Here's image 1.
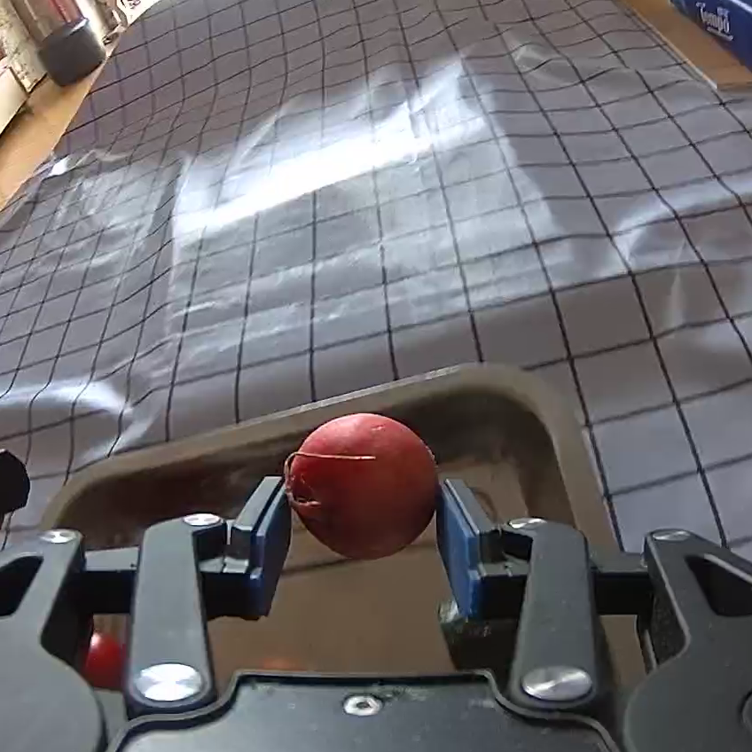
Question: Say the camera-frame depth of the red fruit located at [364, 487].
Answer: 127 mm

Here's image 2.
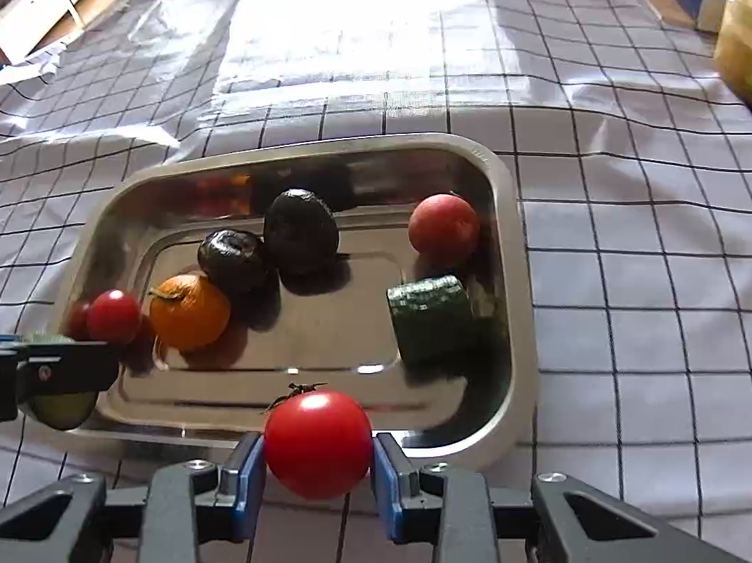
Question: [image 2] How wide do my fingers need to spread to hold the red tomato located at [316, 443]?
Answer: 28 mm

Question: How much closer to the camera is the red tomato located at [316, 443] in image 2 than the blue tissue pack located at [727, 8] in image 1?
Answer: 256 mm

